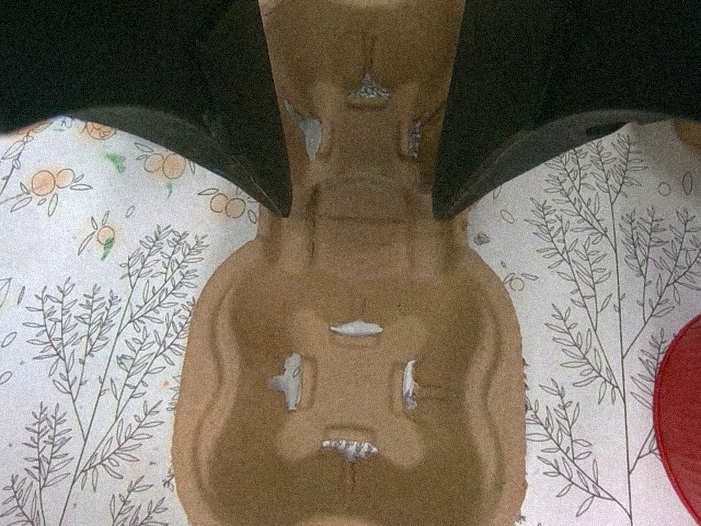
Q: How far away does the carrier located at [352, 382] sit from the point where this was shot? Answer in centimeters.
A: about 16.9 cm
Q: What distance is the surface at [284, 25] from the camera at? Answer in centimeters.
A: about 17.0 cm
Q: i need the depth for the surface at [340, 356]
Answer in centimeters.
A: about 17.1 cm
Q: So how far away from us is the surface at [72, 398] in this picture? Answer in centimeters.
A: about 17.2 cm
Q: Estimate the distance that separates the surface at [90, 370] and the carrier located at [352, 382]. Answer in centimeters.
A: about 10.8 cm
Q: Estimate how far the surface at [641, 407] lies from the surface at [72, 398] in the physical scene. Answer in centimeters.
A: about 22.7 cm
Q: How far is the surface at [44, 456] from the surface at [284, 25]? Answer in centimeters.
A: about 19.4 cm
